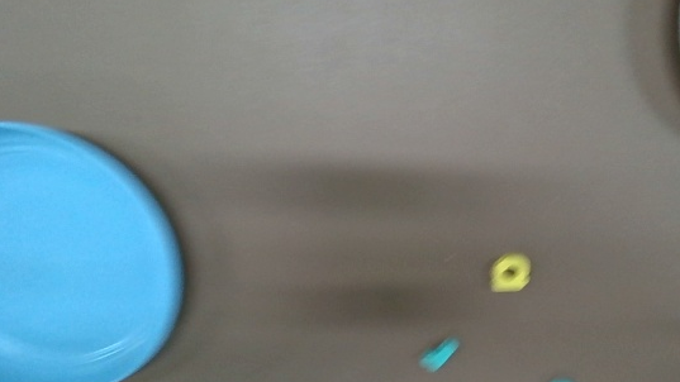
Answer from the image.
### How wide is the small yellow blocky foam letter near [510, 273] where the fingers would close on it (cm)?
3.1 cm.

